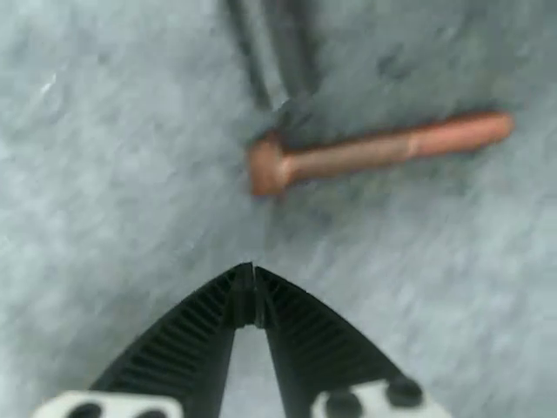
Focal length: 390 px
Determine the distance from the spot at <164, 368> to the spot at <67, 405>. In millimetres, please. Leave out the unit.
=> 21
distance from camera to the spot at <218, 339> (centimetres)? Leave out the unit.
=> 9.8
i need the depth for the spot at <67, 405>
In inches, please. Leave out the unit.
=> 2.8
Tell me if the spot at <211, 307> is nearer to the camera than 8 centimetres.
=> No.
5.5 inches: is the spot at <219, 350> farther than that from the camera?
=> No.
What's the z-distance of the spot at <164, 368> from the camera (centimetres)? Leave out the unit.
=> 8.8
